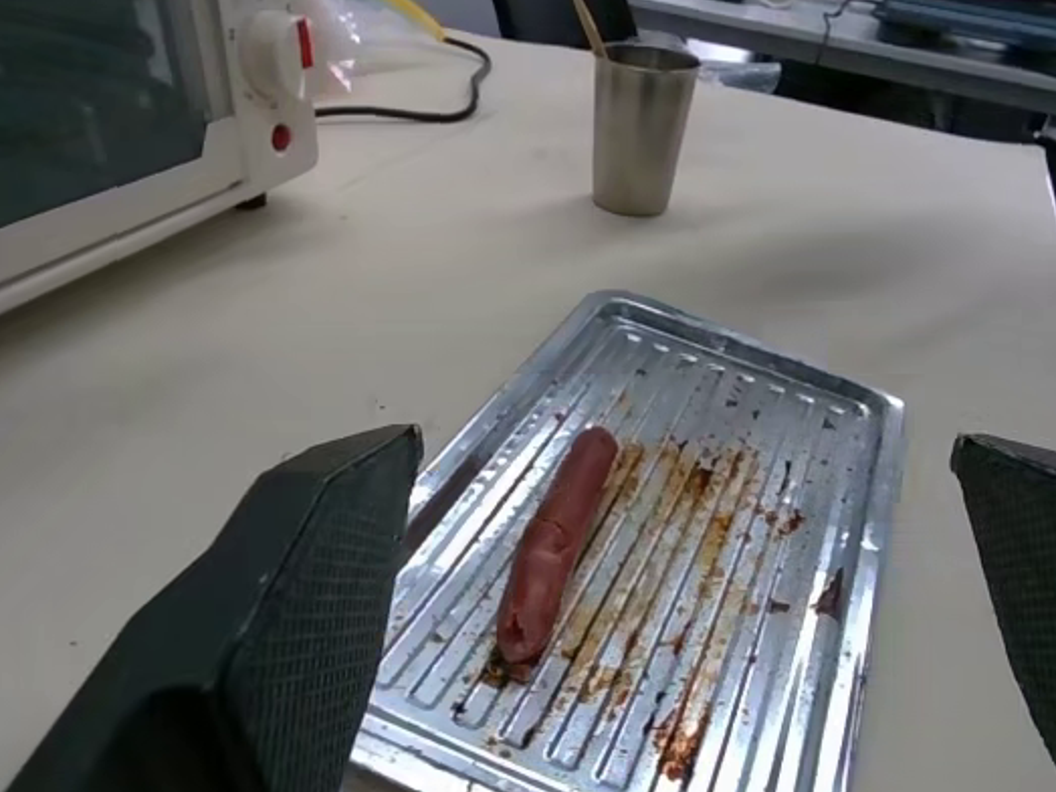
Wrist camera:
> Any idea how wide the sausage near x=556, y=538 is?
18 millimeters.
